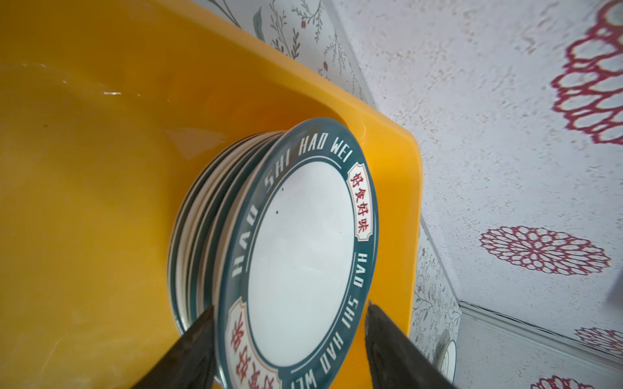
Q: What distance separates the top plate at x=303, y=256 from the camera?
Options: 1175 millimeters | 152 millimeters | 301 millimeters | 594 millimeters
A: 152 millimeters
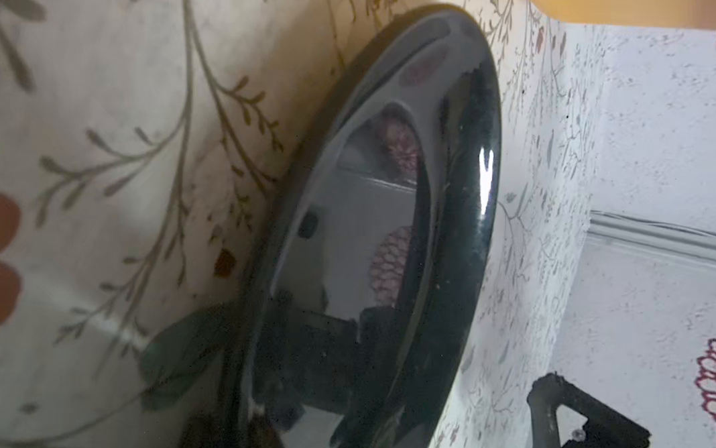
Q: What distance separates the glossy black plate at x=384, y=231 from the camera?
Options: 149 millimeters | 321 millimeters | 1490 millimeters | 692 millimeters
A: 149 millimeters
